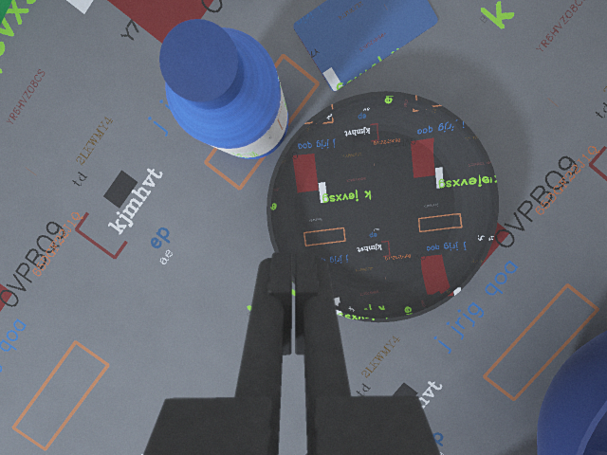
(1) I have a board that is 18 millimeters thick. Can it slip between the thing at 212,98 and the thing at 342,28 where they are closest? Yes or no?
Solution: yes
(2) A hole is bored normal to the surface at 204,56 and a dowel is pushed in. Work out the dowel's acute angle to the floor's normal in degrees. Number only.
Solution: 0
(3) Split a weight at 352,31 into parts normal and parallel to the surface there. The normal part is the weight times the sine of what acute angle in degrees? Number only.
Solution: 90
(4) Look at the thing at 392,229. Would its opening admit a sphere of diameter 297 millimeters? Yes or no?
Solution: no
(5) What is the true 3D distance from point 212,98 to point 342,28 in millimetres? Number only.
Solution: 148
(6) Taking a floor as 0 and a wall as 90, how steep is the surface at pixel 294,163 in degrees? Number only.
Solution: 35
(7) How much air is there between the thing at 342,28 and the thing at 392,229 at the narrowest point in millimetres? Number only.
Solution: 20
